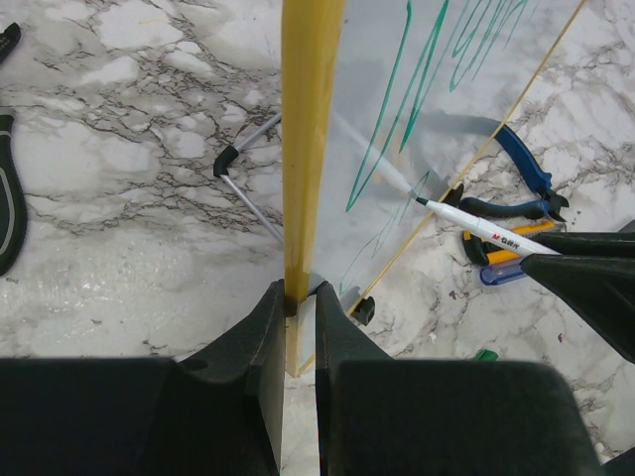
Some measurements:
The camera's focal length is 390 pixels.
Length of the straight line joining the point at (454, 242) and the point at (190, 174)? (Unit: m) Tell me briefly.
Roughly 0.250 m in a straight line.

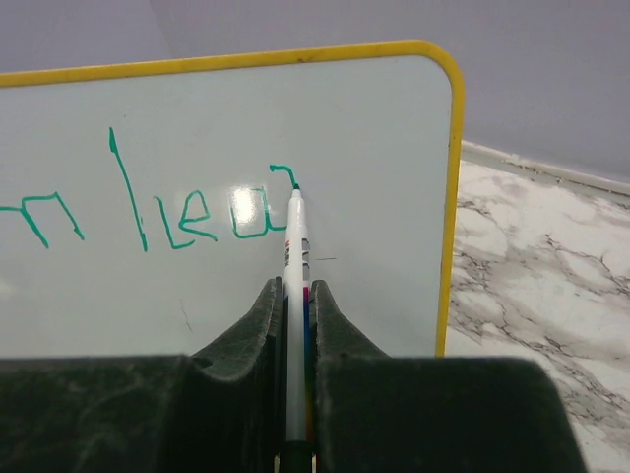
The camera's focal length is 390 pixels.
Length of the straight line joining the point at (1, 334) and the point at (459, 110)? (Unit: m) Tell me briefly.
Roughly 0.292 m in a straight line.

